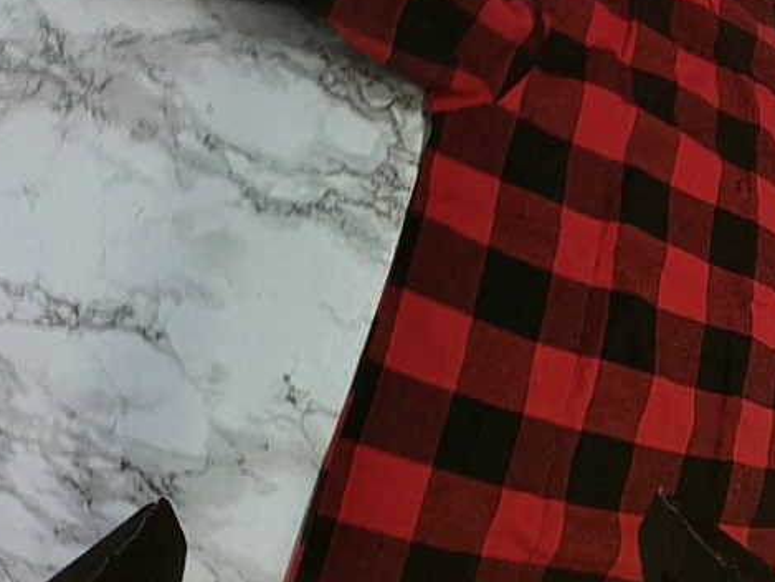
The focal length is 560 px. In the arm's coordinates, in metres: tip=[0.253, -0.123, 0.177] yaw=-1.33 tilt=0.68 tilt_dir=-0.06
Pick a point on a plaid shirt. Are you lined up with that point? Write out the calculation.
Plaid shirt: pixel (651, 290)
Where the gripper would land if lowered straight down: (333, 437)
Offset right in the picture ≈ 0.183 m
Offset up in the picture ≈ 0.071 m
Picture right, in the arm's axes = (cos(yaw), sin(yaw)) = (cos(-1.33), sin(-1.33)) = (0.238, -0.971)
Picture up, in the arm's axes = (-sin(yaw), cos(yaw)) = (0.971, 0.238)
Move = offset right * picture right + offset up * picture up = 0.183 * (0.238, -0.971) + 0.071 * (0.971, 0.238) = (0.112, -0.161) m
Goal = tip + move = (0.253, -0.123) + (0.112, -0.161) = (0.365, -0.284) m
Distance to move = sqrt(0.112^2 + (-0.161)^2) = 0.196 m
Lined up (within 0.02 m)? 0.196 >= 0.02, so no
